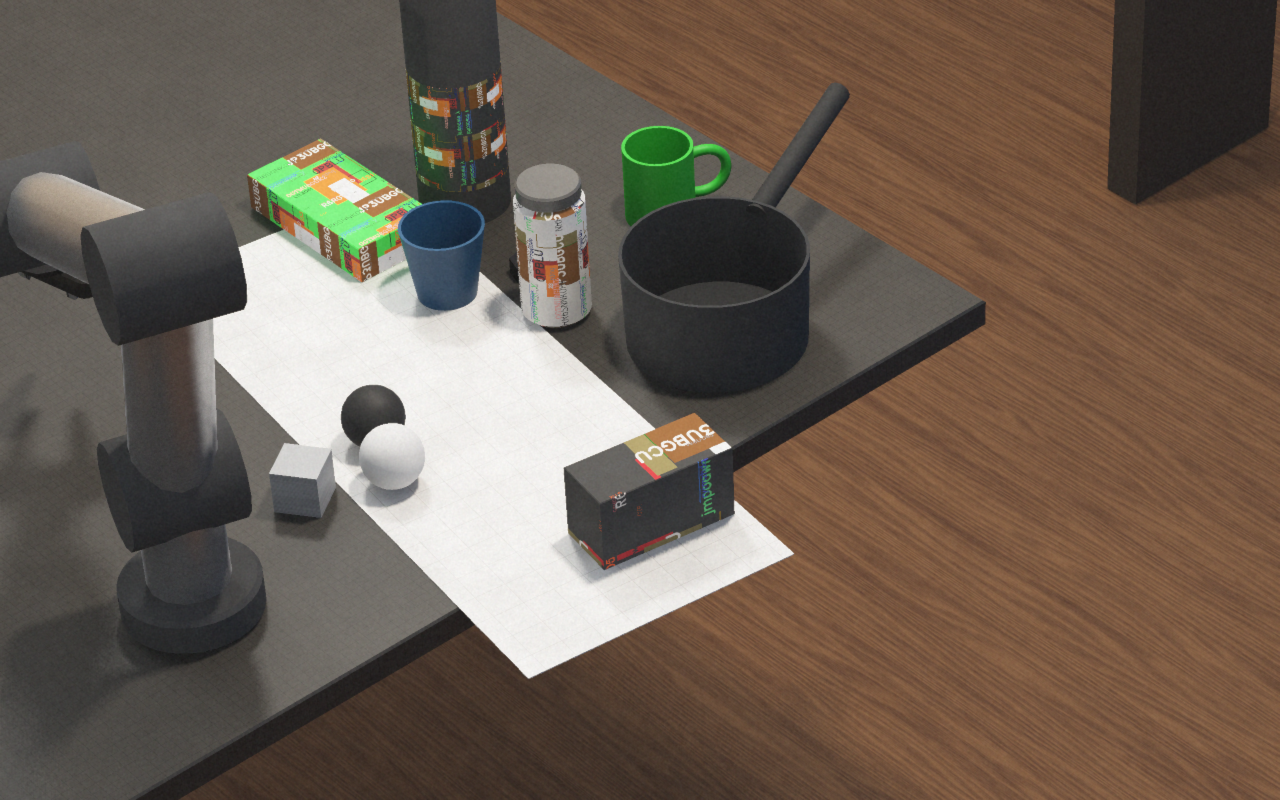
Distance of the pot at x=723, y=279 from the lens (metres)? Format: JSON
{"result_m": 3.41}

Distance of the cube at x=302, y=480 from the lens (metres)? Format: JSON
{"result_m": 3.15}

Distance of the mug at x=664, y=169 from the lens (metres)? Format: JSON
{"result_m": 3.44}

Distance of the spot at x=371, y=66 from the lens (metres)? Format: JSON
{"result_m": 3.73}

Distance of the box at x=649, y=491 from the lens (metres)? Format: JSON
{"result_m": 3.08}

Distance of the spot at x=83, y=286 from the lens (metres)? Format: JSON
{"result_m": 3.19}

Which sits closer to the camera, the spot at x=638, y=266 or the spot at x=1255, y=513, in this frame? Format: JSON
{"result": "spot at x=638, y=266"}

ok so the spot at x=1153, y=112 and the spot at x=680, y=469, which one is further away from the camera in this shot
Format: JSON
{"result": "spot at x=1153, y=112"}

